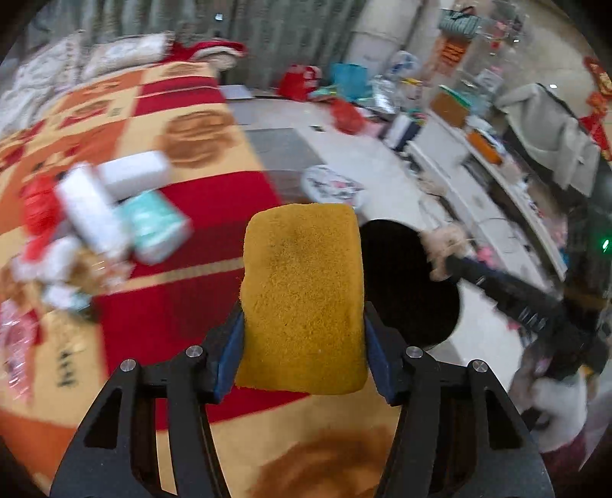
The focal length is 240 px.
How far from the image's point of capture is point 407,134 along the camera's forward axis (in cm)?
149.7

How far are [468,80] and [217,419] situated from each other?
2.12 m

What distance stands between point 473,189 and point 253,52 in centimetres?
194.5

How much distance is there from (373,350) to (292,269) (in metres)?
0.05

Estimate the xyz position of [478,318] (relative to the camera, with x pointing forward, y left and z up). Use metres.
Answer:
(0.903, -0.874, -0.332)

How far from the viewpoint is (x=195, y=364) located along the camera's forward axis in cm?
6.9

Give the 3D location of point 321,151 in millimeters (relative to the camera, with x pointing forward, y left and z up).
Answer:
(1312, -112, 590)

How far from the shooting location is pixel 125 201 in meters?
0.21

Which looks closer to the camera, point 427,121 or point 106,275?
point 106,275

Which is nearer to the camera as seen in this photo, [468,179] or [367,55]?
[468,179]

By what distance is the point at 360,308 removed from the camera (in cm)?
10.5

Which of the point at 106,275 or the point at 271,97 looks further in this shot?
the point at 271,97

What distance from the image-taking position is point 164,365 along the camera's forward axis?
7.1cm

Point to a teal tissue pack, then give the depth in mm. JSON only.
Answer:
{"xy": [161, 226], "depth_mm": 190}

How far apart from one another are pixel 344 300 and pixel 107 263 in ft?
0.69

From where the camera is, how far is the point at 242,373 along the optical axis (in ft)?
0.34

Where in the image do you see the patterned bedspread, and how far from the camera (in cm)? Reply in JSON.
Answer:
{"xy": [191, 215], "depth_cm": 23.9}

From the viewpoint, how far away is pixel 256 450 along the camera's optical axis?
0.13m

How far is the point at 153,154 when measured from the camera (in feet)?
0.78

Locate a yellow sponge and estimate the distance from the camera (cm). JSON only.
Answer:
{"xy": [302, 295], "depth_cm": 10.9}
